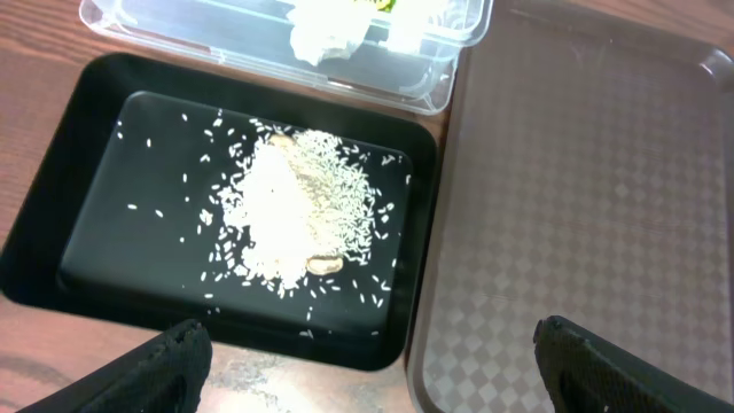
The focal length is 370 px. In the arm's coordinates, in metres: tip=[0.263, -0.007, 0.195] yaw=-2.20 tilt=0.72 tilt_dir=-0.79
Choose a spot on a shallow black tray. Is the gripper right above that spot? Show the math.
Shallow black tray: at (39, 285)
Spot straight below the gripper: (331, 314)
Offset right in the picture ~ -0.205 m
Offset up in the picture ~ 0.018 m
Picture right, in the arm's axes = (cos(yaw), sin(yaw)) = (cos(-2.20), sin(-2.20)) = (-0.589, -0.808)
Picture up, in the arm's axes = (-sin(yaw), cos(yaw)) = (0.808, -0.589)
Move = offset right * picture right + offset up * picture up = -0.205 * (-0.589, -0.808) + 0.018 * (0.808, -0.589) = (0.135, 0.155) m
Target = tip + move = (0.263, -0.007) + (0.135, 0.155) = (0.398, 0.148) m
Distance to move = sqrt(0.135**2 + 0.155**2) = 0.206 m
Lined up (within 0.02 m)? 0.206 >= 0.02, so no
